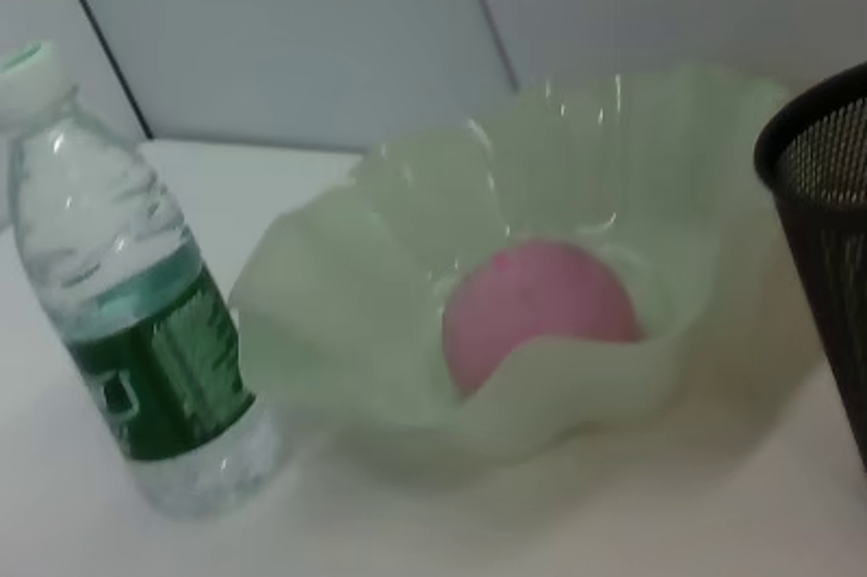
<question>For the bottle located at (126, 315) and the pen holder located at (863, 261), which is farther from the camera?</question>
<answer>bottle</answer>
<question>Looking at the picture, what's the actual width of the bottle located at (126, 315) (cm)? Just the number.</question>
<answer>5.8</answer>
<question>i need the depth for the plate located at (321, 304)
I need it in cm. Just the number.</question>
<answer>51.5</answer>
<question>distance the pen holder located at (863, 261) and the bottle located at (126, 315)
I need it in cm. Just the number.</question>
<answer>24.1</answer>
